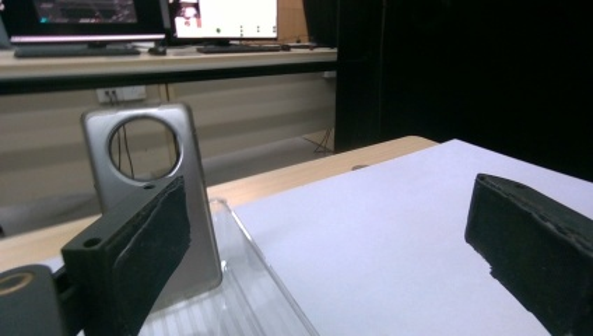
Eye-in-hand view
- the tray at column 259, row 287 z distance from camera: 0.222 metres
- the surface at column 197, row 191 z distance from camera: 0.258 metres
- the surface at column 430, row 259 z distance from camera: 0.314 metres
- the surface at column 45, row 189 z distance from camera: 1.188 metres
- the surface at column 411, row 261 z distance from camera: 0.312 metres
